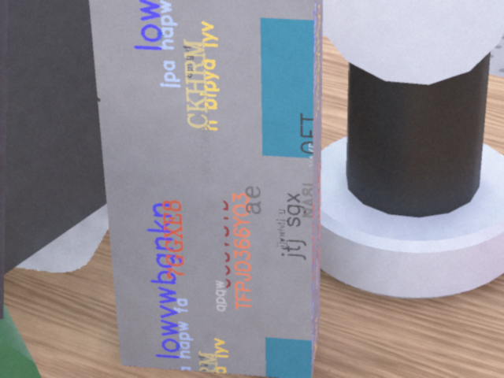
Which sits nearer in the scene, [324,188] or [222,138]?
[222,138]

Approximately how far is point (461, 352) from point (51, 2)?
10.14 inches

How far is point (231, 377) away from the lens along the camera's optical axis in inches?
26.02

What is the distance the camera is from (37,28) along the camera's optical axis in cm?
69.2

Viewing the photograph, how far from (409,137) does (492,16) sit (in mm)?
83

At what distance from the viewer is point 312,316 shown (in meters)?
0.64

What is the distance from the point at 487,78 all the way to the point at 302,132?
0.14 m

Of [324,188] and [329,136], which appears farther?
[329,136]

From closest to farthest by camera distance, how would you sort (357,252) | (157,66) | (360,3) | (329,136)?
(157,66) → (360,3) → (357,252) → (329,136)

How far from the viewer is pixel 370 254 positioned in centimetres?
69.5

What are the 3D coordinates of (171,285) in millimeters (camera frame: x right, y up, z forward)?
(-36, -43, 639)

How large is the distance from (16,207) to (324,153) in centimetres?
16.4

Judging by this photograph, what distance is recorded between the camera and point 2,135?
0.46m

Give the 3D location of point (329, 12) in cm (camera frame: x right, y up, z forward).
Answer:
(3.5, 7.8, 64.0)

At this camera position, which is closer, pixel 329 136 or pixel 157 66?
pixel 157 66

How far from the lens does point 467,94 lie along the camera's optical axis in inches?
26.64

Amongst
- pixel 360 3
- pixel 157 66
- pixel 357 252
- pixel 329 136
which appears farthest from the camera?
pixel 329 136

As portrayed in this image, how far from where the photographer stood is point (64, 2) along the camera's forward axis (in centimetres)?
70.3

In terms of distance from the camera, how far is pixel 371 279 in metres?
0.70

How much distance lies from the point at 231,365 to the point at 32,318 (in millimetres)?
107

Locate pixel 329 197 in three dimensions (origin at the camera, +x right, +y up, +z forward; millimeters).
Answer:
(39, -4, 722)

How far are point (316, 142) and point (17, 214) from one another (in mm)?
190

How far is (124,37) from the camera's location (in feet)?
1.88
